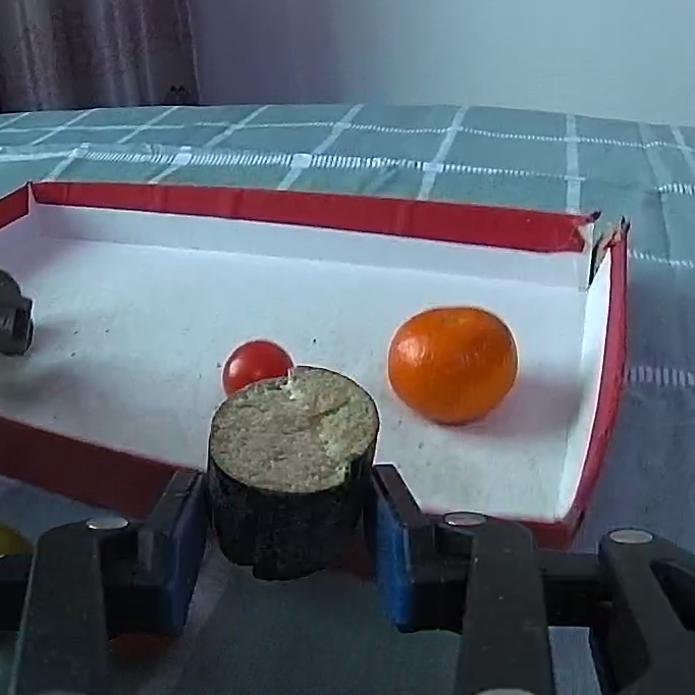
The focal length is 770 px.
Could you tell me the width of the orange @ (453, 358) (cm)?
4.4 cm
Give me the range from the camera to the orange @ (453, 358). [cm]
24.7 cm
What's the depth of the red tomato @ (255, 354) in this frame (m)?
0.271 m
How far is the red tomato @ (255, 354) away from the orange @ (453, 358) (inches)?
2.8 in
